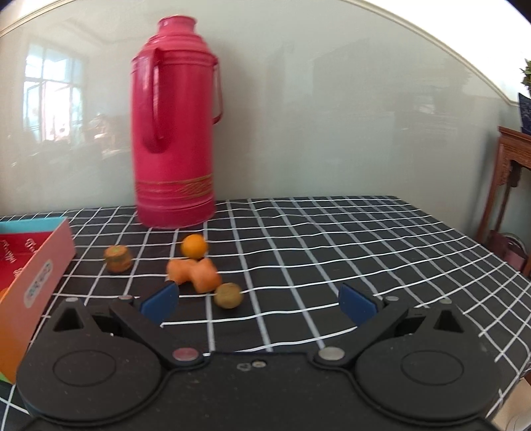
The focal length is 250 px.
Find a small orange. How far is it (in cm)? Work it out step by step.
Location: (194, 247)
Opposite edges: (182, 254), (205, 241)
Size in pixels = sqrt((205 - 182)^2 + (254 - 241)^2) = 26 px
Actual size ≈ 3.2 cm
Depth = focal length * actual size / size in pixels = 250 * 3.2 / 26 = 30.8 cm
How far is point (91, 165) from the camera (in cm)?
42.8
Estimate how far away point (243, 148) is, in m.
0.491
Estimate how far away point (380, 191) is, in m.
0.604
